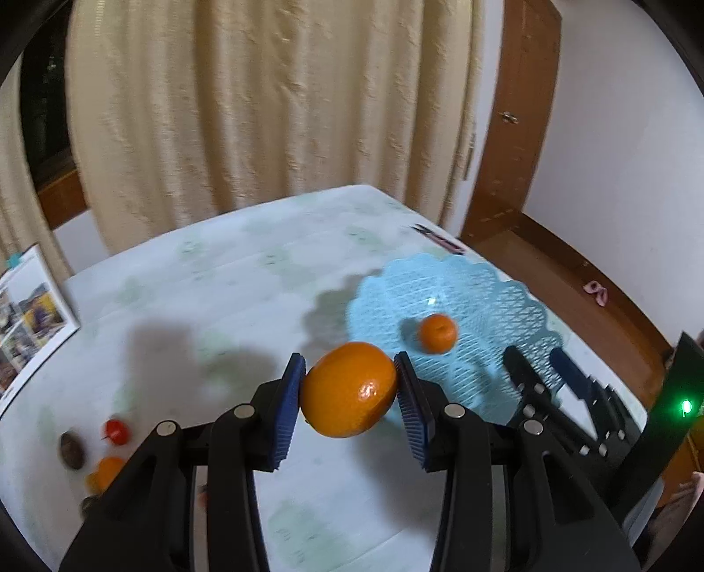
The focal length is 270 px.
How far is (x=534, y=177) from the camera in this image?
177.1 centimetres

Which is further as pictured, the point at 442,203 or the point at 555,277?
the point at 555,277

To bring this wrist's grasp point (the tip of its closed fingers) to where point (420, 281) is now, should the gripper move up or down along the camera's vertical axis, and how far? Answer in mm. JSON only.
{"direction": "up", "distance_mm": 44}

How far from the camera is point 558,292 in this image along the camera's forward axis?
1.546 meters

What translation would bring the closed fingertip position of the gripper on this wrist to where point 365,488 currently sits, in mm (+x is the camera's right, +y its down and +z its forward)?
(13, 115, 34)

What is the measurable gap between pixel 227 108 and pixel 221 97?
28 millimetres

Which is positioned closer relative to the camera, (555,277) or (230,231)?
(230,231)

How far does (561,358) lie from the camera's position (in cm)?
16.9

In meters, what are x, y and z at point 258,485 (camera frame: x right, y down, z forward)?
(-0.070, 0.149, 0.159)

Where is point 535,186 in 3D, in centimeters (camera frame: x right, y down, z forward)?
(159.9, -89.1, 179.6)

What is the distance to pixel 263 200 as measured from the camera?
2.157 feet

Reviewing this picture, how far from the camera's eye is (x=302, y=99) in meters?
0.478

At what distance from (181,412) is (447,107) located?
97.6cm

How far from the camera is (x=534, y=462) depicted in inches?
1.83

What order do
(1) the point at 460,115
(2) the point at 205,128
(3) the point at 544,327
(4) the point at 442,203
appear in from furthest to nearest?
(4) the point at 442,203 → (1) the point at 460,115 → (2) the point at 205,128 → (3) the point at 544,327

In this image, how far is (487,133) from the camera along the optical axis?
111.5cm

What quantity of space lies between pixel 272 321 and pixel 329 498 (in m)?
0.184

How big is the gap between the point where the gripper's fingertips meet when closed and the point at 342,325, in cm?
15.1

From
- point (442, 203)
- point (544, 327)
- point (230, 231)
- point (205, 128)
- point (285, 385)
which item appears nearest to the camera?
point (285, 385)

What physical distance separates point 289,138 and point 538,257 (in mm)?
2145

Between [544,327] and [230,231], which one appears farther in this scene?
[230,231]

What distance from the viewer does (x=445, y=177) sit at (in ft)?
2.888

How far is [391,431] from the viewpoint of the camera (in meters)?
0.200

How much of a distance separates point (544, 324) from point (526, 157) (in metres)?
1.971

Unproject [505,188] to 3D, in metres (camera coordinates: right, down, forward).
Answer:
(1.089, -0.710, 1.571)

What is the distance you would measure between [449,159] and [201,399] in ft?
3.199

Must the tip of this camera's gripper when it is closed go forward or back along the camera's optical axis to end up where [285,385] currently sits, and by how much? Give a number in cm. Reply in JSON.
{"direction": "back", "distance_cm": 4.2}
